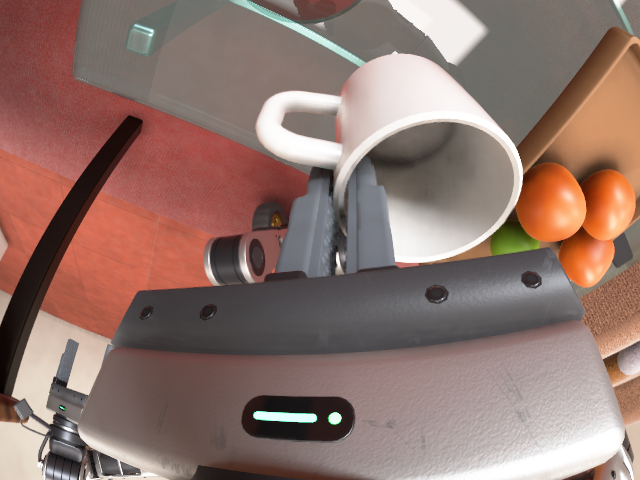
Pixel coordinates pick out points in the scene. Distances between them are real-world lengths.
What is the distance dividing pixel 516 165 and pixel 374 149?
0.100 m

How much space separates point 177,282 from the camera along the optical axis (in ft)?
4.841

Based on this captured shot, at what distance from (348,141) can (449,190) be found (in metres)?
0.079

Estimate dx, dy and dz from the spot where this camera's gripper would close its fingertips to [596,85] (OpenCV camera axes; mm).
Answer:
(238, -109, 32)

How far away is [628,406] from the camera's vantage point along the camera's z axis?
3.271ft

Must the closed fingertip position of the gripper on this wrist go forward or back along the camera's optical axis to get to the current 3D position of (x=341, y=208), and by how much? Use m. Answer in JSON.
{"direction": "back", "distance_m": 0.026}

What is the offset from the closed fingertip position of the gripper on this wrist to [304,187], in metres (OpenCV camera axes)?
(-0.058, -0.127, 0.783)

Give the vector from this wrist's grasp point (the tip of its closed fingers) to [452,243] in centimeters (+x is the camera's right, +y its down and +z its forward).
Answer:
(5.3, 3.2, -0.4)

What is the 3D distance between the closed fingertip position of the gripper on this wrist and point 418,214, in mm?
47

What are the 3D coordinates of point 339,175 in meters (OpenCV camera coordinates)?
(0.007, -0.023, 0.112)

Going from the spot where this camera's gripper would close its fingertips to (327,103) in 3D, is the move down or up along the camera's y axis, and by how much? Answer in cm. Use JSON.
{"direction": "up", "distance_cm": 3.9}

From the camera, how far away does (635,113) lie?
0.693 feet

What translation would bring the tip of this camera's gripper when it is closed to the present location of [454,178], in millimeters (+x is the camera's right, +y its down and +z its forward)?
(63, -4, 13)

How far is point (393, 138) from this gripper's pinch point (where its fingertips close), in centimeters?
5.6

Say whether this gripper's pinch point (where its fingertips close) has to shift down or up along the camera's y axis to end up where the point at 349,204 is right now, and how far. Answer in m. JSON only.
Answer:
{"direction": "down", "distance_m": 0.018}

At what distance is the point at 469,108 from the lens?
0.094 m

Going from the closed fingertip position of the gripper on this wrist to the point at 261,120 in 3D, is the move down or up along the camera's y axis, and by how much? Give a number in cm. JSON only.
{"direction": "up", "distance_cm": 1.8}

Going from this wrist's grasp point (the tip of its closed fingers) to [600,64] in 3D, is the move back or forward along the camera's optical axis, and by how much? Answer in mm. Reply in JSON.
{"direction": "forward", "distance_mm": 24}

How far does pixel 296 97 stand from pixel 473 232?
108 millimetres

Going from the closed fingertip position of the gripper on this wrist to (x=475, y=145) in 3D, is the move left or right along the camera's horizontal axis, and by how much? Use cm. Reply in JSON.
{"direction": "right", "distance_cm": 6.9}
